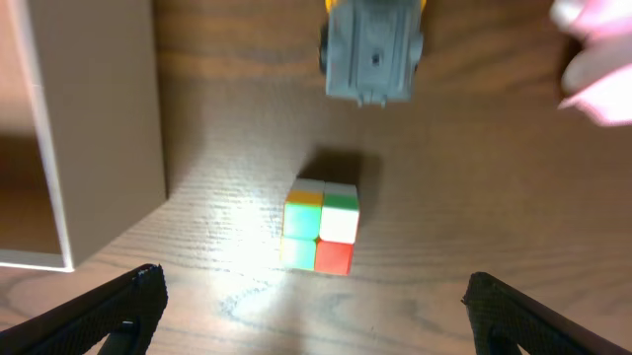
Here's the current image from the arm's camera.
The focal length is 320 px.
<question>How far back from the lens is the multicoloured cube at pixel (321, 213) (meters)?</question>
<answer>0.212 meters.</answer>
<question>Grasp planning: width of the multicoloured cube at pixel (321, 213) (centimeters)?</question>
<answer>5.0 centimeters.</answer>
